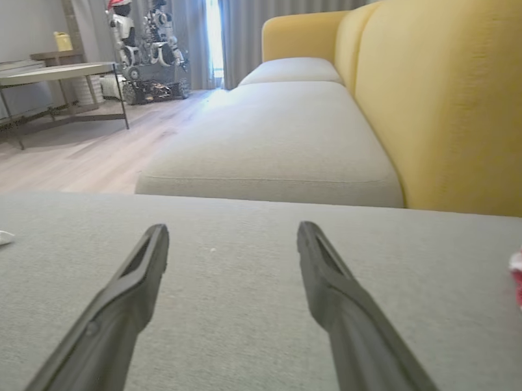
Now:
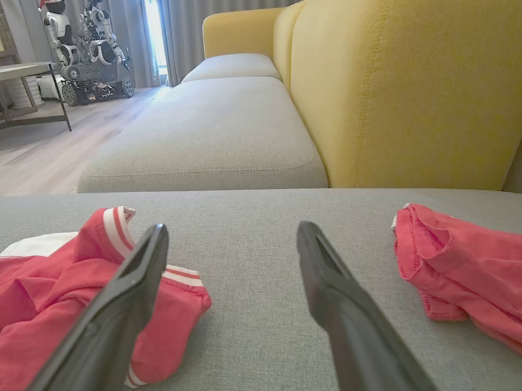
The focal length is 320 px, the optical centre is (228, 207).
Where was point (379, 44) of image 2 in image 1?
[486, 48]
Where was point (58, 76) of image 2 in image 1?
[120, 76]
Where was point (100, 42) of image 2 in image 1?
[161, 44]
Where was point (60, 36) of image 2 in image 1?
[124, 38]
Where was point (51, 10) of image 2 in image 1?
[117, 13]
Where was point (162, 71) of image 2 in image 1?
[218, 74]
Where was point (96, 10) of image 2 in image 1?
[159, 13]
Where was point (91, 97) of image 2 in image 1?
[148, 97]
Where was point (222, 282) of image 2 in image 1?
[302, 316]
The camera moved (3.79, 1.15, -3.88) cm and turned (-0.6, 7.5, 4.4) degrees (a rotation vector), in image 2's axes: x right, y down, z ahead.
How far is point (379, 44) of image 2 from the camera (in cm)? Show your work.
Match in image 1: (486, 48)
Lens distortion: too large to triangulate
Depth by eye: about 50.4 cm
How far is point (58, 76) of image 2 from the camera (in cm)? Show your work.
Match in image 1: (120, 76)
Lens distortion: small
Without the rotation = (120, 76) rotated by (0.6, -7.5, -4.4) degrees = (60, 75)
Disparity in x = 60 - 58 = 2 px, too small to triangulate
Depth by eye: about 327.9 cm
